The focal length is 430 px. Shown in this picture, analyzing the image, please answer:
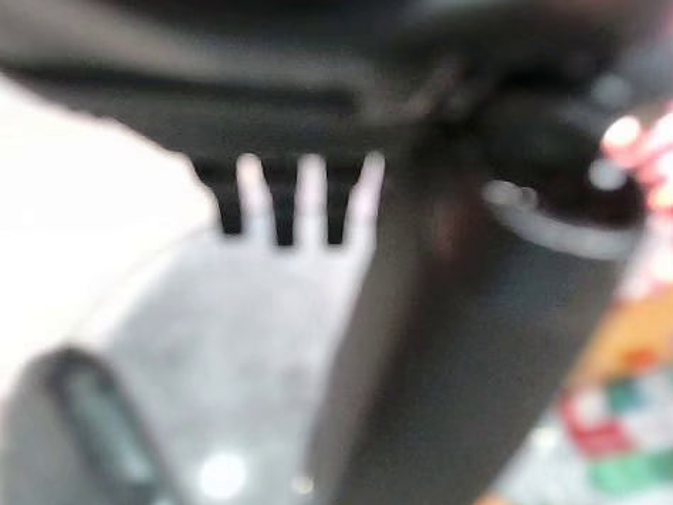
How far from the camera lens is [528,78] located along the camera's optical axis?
57 millimetres

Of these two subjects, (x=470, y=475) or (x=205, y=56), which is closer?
(x=205, y=56)

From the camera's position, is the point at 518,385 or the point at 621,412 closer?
the point at 518,385

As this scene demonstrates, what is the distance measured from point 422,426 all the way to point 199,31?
0.206 feet

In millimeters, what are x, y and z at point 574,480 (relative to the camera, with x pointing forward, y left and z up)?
(399, -224, -215)

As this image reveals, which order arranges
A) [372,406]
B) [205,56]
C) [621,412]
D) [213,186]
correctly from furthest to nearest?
[621,412], [213,186], [372,406], [205,56]

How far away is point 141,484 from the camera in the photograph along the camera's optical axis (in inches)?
7.50

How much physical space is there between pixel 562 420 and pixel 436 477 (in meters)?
0.41

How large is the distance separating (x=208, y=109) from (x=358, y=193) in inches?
3.05

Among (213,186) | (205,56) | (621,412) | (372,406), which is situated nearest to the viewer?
(205,56)

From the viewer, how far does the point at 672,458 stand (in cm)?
38.4

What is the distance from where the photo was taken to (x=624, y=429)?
371mm

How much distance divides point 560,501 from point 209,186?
16.42 inches

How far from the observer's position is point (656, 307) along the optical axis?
1.232ft

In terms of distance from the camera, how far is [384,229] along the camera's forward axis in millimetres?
72

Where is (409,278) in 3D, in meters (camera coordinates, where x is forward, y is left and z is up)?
(0.063, -0.011, -0.004)

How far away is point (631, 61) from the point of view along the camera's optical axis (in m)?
0.06

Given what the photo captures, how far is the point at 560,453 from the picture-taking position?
403 mm

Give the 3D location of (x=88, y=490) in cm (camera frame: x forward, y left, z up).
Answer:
(18.0, 11.1, -10.7)

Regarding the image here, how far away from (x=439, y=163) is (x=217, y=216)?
0.306ft

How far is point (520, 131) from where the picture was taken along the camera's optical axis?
0.06 m
